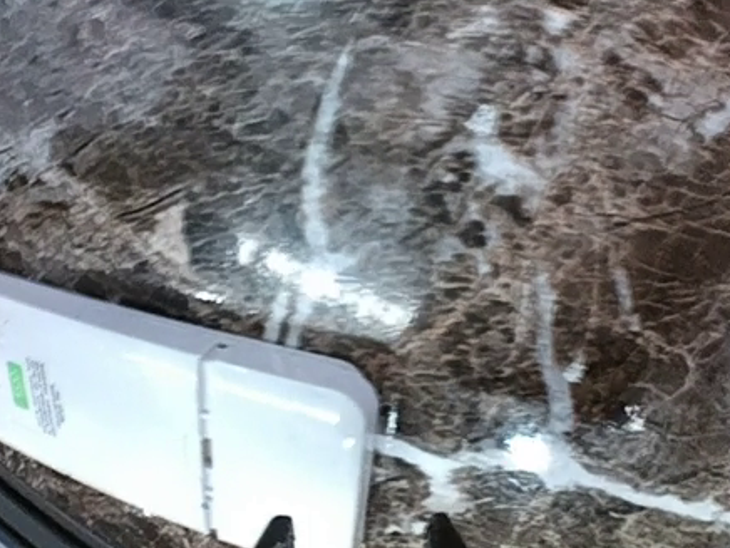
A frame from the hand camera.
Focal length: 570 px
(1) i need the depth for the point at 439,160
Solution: roughly 11.2 cm
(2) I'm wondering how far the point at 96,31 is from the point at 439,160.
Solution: roughly 9.4 cm
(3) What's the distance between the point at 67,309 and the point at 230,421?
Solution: roughly 5.4 cm
